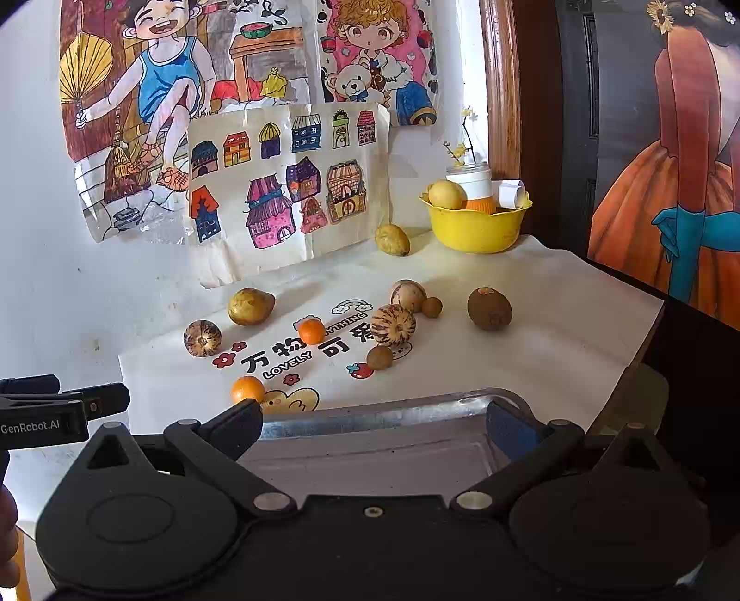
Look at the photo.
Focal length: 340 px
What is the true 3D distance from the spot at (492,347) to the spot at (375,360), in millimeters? ~144 millimeters
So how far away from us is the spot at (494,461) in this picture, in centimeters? ~27.0 centimeters
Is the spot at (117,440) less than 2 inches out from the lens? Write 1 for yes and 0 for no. 0
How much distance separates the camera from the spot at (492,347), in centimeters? ~40.3 centimeters
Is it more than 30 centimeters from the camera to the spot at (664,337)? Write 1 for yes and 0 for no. 1
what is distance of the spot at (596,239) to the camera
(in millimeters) ~730 millimeters
